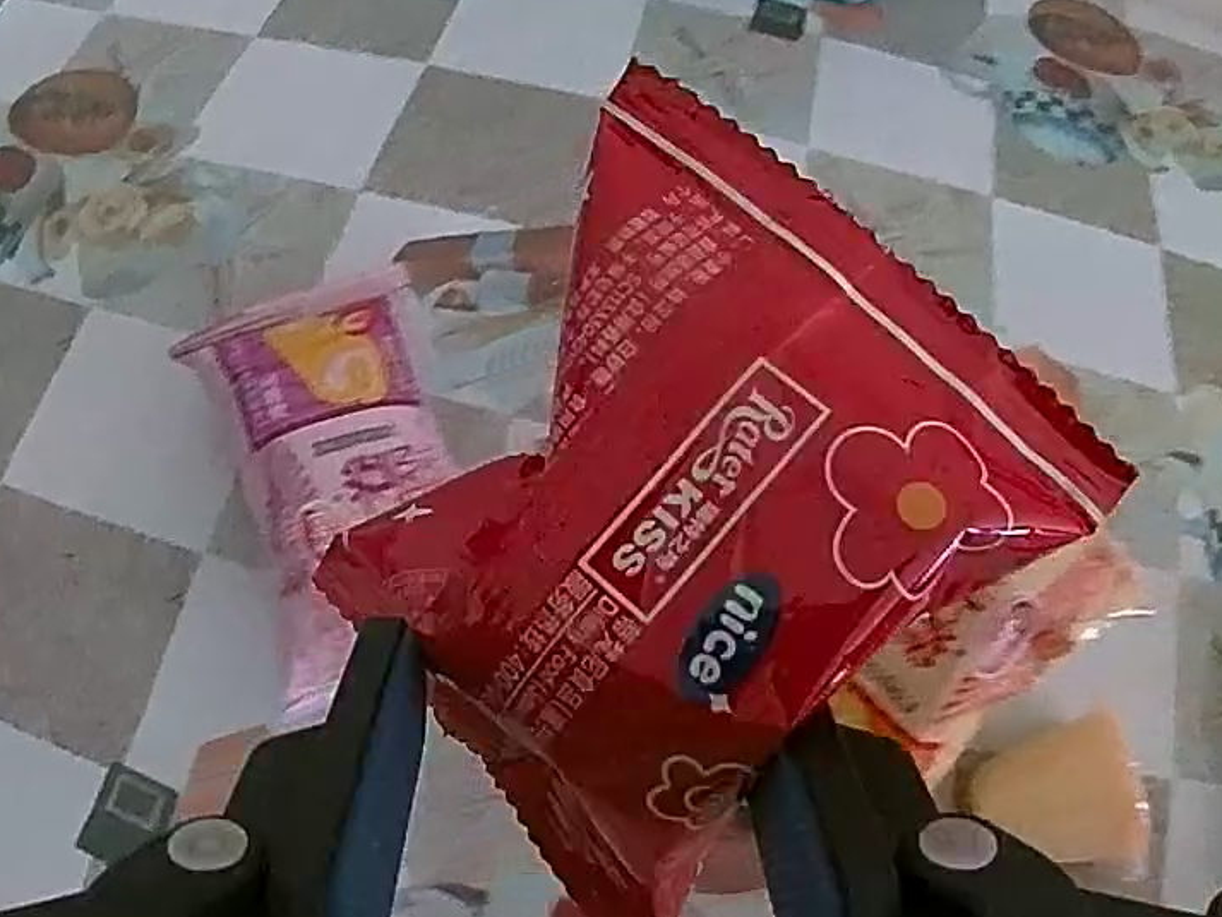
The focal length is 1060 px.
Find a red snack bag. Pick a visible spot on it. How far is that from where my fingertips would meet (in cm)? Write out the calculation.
Where the fingertips would meet: pixel (565, 654), depth ≈ 13.1 cm
Red snack bag: pixel (796, 449), depth ≈ 9.9 cm
Ahead = object depth - fingertip depth = 9.9 - 13.1 = -3.2 cm
Right of the fingertips ≈ 2.2 cm
Down from the fingertips ≈ -2.8 cm
Distance = sqrt(ahead^2 + right^2 + down^2) = sqrt((-3.2)^2 + 2.2^2 + (-2.8)^2) = 4.8 cm
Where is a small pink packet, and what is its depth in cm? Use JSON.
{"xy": [311, 372], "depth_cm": 24.6}
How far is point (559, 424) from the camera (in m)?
0.108
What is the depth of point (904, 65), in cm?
36.4
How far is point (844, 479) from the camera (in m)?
0.097
